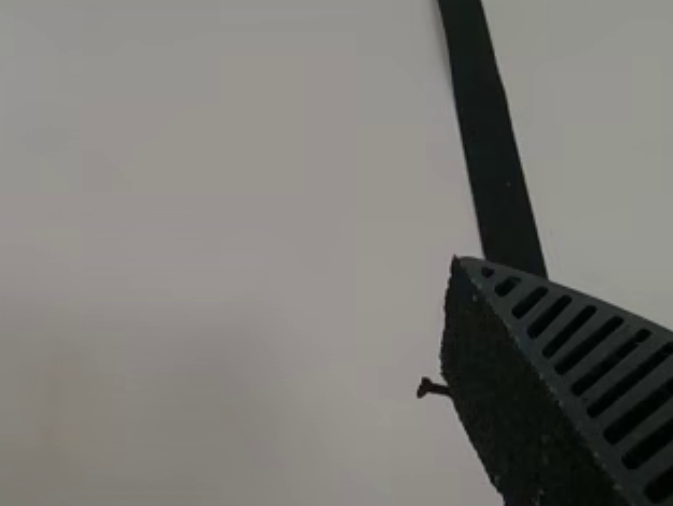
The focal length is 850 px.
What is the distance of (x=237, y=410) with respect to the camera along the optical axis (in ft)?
0.992

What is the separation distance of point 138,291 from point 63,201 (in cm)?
6.1

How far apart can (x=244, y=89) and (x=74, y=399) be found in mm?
185

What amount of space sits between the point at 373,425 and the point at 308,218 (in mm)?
101

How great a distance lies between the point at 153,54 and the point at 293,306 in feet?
0.559

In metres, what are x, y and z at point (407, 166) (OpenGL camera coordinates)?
(0.031, 0.038, -0.391)

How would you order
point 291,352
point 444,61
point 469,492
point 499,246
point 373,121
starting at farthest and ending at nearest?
point 444,61 → point 373,121 → point 499,246 → point 291,352 → point 469,492

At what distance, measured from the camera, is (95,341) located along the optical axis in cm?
31.4

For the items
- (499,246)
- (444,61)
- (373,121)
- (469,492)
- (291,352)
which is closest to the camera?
(469,492)

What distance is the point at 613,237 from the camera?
0.374 meters

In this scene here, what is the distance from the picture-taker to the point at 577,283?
0.359 m

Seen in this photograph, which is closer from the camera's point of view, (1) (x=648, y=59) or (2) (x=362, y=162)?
(2) (x=362, y=162)

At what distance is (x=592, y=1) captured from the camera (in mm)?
486

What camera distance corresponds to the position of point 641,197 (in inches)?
15.46

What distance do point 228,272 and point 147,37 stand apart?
0.161 metres

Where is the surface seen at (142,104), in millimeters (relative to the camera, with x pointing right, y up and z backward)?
(-93, 71, -402)

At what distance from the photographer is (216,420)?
0.299 metres

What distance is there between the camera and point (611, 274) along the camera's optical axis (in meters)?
0.361

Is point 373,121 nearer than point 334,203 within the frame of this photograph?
No

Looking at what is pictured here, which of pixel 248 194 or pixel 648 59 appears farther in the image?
pixel 648 59

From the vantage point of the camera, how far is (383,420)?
306 mm

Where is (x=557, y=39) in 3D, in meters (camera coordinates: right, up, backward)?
(0.113, 0.109, -0.461)

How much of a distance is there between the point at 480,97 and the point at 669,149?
0.089 metres
